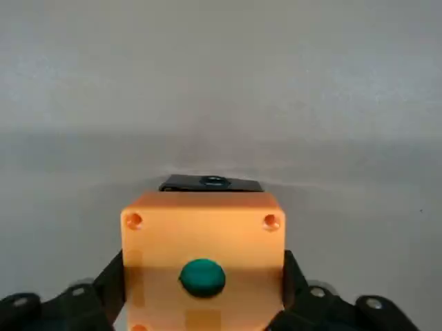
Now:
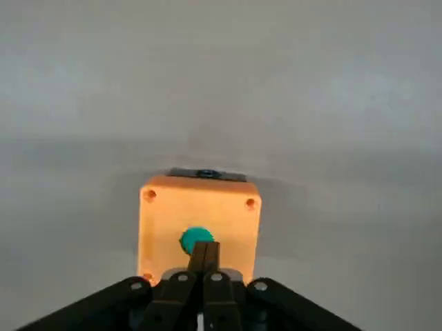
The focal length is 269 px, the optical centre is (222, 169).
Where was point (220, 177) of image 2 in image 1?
[229, 187]
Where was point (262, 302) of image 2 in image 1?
on the gripper
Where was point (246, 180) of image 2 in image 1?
[262, 188]
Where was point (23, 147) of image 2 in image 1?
out of view
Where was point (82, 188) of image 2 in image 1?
[60, 202]
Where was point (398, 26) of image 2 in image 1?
out of view
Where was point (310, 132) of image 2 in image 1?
[336, 126]
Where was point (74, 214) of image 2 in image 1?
[52, 232]
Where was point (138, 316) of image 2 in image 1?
on the gripper
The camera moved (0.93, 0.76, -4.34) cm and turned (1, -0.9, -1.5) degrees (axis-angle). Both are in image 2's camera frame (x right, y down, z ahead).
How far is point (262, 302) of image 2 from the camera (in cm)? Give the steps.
Match in image 1: it moves with the camera, so can't triangulate
Depth by eye ~ 9.8 cm
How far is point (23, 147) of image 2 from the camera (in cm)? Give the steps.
Match in image 1: out of view, so can't triangulate
Depth by eye ~ 24.2 cm
